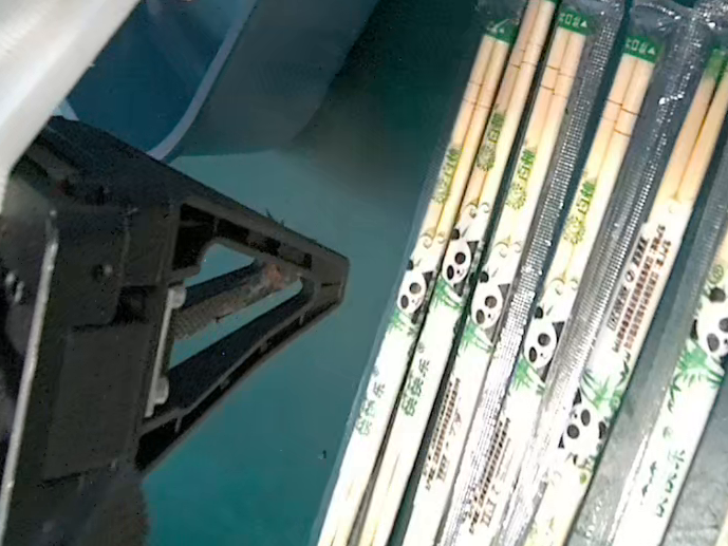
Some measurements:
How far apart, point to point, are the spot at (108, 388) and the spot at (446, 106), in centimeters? 14.2 centimeters
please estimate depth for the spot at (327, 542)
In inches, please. 11.2 inches
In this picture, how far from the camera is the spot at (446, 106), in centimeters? 24.3 centimeters
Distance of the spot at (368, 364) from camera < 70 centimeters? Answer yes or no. yes
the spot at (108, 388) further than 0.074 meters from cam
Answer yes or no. yes
